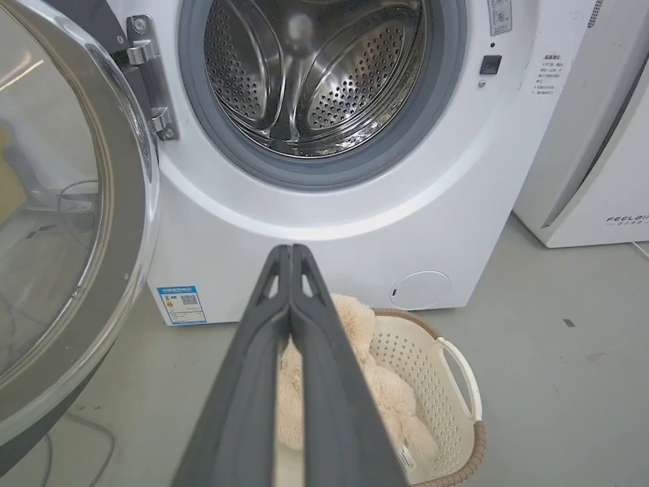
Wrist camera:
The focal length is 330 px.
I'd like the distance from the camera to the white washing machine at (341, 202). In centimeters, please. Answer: ~51.4 centimeters.
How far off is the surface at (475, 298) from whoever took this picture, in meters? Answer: ~0.756 meters.
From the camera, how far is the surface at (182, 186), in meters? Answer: ~0.450 meters.
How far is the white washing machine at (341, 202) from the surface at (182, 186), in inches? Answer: ~9.3 inches.
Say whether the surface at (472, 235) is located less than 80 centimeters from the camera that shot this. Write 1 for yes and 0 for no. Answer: 1
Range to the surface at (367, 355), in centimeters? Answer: ~52.1 centimeters.
